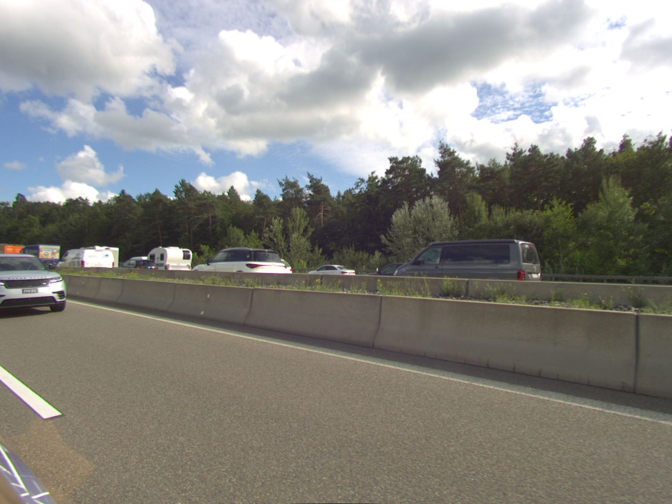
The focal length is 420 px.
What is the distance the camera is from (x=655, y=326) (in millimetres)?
4479

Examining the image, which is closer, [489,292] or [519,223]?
[489,292]

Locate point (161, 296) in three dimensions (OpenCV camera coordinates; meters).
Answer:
(-4.98, 1.24, 12.03)

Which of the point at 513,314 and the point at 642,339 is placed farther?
the point at 513,314

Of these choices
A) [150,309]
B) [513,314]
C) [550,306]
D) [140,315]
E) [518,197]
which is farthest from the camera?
[518,197]

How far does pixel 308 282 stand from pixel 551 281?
5.19 metres

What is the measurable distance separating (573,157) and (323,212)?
41.4 meters

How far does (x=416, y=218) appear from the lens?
38878 millimetres

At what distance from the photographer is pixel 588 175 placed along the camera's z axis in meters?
50.5

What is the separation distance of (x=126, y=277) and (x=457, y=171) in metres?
54.6

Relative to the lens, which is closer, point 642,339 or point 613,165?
point 642,339

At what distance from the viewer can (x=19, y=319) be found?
10601 mm

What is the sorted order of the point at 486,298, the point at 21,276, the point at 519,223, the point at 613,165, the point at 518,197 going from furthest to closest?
the point at 518,197
the point at 613,165
the point at 519,223
the point at 21,276
the point at 486,298

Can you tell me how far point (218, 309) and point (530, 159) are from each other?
50366 millimetres

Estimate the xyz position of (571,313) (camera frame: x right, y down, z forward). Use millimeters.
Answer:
(2826, 719, 5003)

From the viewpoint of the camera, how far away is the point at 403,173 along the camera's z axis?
201ft

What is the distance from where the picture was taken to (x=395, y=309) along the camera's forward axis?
264 inches

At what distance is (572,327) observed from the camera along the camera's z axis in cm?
500

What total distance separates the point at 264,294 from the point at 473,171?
55.7m

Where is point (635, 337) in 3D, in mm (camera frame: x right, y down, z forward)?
(3289, 910, 4588)

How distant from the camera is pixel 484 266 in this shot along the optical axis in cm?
1246

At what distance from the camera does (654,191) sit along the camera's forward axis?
4579 centimetres

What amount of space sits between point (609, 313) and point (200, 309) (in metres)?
8.65
